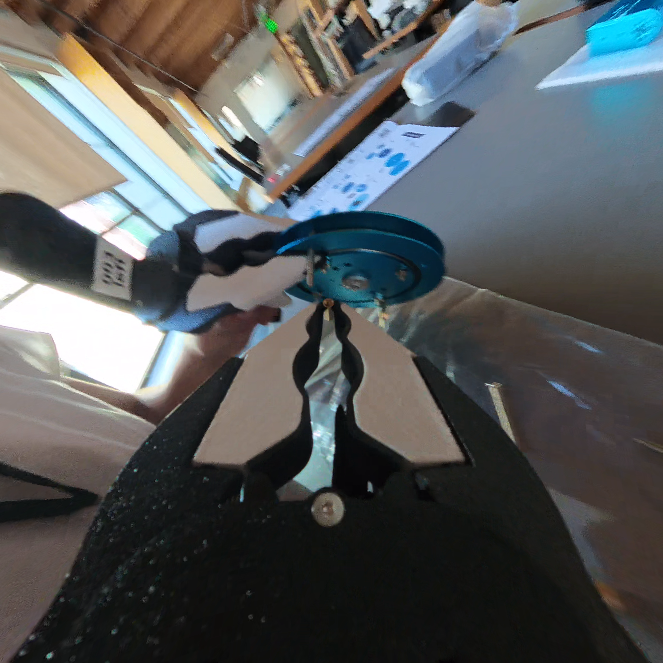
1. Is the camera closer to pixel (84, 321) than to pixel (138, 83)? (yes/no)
yes
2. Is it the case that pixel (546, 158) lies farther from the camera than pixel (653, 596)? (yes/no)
yes
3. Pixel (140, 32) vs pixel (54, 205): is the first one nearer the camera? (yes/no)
no
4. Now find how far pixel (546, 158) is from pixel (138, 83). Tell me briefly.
21.1 feet or so.
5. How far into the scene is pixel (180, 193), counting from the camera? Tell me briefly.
Its depth is about 13.8 feet.
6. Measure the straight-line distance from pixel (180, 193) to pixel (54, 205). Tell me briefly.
Roughly 8.2 feet in a straight line.
